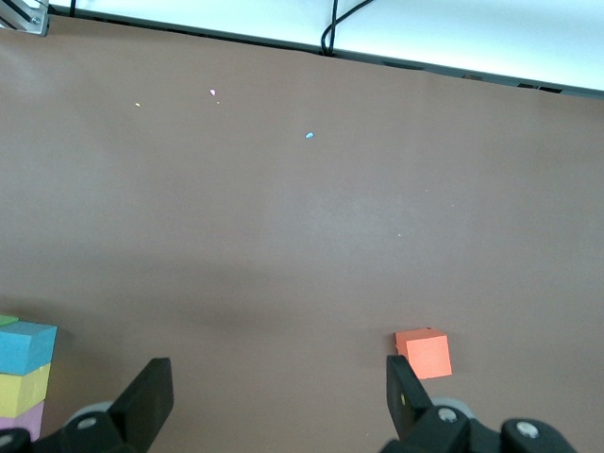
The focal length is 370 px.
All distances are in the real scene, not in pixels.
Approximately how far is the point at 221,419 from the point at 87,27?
0.679m

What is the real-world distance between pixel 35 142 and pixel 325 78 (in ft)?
1.600

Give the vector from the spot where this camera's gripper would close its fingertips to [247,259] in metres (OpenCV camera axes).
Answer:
(-0.081, -0.009, 0.428)

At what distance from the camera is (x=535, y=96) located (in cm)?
60.7

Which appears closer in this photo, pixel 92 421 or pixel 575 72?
pixel 92 421

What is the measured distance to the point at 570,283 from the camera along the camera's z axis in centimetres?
59.6

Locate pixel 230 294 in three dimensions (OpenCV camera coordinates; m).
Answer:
(-0.119, 0.108, 0.590)

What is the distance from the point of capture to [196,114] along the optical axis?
1.963 ft

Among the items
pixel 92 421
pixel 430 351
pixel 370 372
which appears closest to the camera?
pixel 92 421

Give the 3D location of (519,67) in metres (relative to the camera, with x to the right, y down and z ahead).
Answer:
(0.359, -0.268, 0.603)

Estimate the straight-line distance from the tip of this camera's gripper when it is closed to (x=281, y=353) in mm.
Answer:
447

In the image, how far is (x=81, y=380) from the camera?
1.910 feet

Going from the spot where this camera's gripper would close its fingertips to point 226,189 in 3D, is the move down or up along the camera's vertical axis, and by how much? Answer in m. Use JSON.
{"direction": "up", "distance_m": 0.123}

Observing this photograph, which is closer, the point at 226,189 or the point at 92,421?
the point at 92,421

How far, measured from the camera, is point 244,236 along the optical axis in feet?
1.946

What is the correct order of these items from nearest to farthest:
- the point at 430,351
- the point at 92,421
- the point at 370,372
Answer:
the point at 92,421 < the point at 430,351 < the point at 370,372

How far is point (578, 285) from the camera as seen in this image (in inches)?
23.47

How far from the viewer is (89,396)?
581 mm

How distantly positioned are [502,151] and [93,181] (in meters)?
0.676

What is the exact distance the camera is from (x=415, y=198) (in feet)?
1.964

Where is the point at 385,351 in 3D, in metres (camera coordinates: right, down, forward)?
(0.131, 0.200, 0.589)

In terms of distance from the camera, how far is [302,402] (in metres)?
0.584

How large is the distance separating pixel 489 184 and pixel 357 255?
249mm

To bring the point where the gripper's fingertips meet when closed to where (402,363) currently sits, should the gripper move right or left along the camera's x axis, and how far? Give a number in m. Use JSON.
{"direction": "right", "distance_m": 0.048}

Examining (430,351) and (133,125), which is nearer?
(430,351)

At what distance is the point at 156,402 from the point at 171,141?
0.534 meters

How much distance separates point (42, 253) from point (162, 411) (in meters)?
0.583
